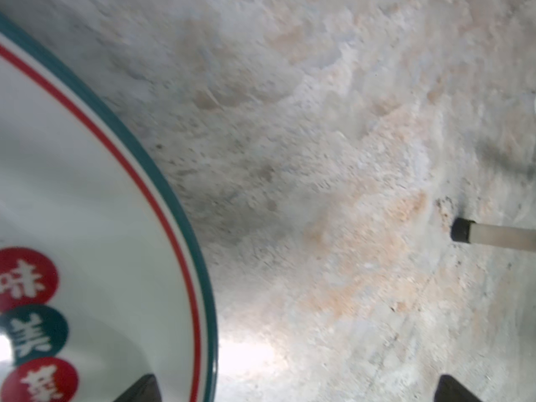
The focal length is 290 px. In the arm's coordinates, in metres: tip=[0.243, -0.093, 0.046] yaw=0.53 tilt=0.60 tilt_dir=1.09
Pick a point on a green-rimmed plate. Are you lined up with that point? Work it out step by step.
Green-rimmed plate: at (29, 184)
Going straight down, the gripper lands at: (249, 332)
Gap right in the image ≈ -0.067 m
Gap up in the image ≈ 0.062 m
Image right, in the arm's axes = (cos(yaw), sin(yaw)) = (cos(0.53), sin(0.53)) = (0.863, 0.506)
Image up, in the arm's axes = (-sin(yaw), cos(yaw)) = (-0.506, 0.863)
Move = gap right × image right + gap up × image up = -0.067 × (0.863, 0.506) + 0.062 × (-0.506, 0.863) = (-0.089, 0.020) m
New position = tip + move = (0.243, -0.093) + (-0.089, 0.020) = (0.154, -0.073) m
Distance to move = √((-0.089)² + 0.020²) = 0.091 m
Lined up (within 0.02 m)? 0.091 ≥ 0.02, so no
